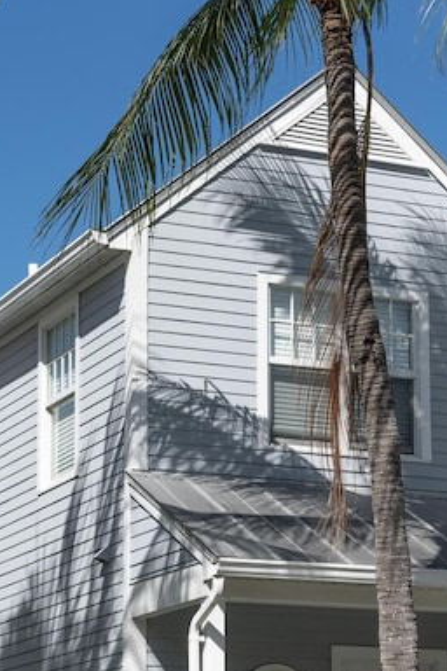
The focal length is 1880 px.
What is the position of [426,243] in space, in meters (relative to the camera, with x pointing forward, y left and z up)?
(18.17, -1.95, 0.87)

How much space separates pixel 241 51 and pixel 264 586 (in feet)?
13.2

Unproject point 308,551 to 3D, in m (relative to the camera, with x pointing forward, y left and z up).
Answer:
(14.64, -0.66, -1.68)

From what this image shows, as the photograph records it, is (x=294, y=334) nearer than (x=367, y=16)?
No

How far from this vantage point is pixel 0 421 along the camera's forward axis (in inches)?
778

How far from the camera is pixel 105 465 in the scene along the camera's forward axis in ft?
55.3

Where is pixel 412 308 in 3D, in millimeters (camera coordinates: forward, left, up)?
(17923, -1794, 255)

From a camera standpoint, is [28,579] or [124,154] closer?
[124,154]

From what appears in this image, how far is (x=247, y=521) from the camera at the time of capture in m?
15.2

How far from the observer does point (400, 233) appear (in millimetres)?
18109

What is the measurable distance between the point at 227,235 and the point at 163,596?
3.69 meters

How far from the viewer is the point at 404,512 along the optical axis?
1243 centimetres

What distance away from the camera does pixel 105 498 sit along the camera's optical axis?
16802 millimetres

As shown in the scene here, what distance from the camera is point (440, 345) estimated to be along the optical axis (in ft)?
58.7

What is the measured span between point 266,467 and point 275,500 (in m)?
0.69

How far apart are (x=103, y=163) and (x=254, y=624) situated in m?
4.51

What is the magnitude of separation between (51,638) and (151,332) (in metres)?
3.22

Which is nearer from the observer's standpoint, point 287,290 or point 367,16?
point 367,16

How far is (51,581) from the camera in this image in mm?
17874

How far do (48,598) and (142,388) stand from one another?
2724 millimetres

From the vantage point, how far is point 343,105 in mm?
13063
